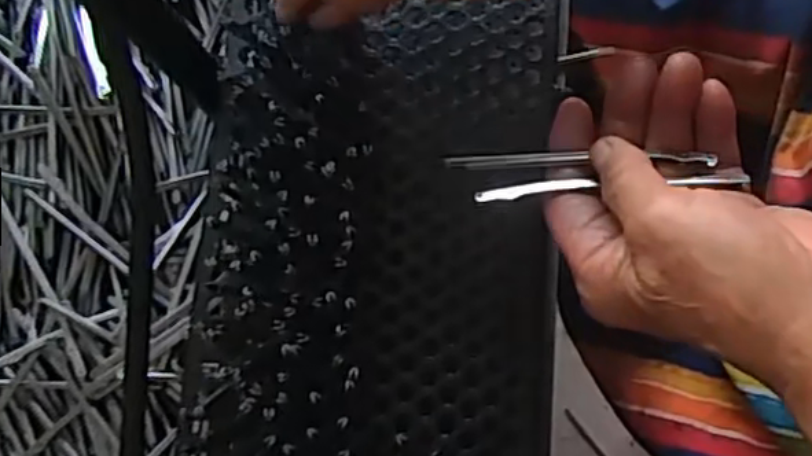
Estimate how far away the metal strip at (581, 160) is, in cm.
33.3
